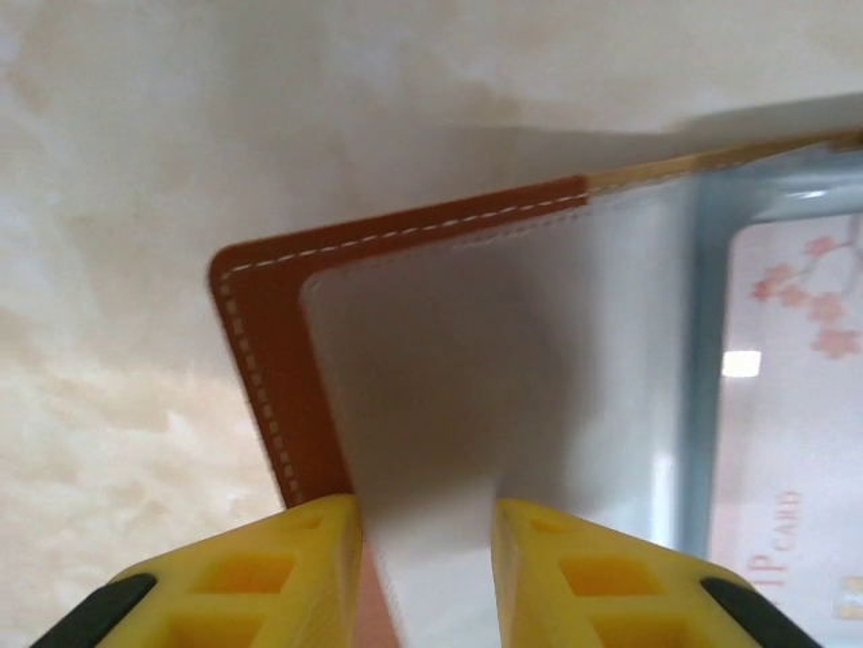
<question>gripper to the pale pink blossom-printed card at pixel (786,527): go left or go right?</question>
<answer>right</answer>
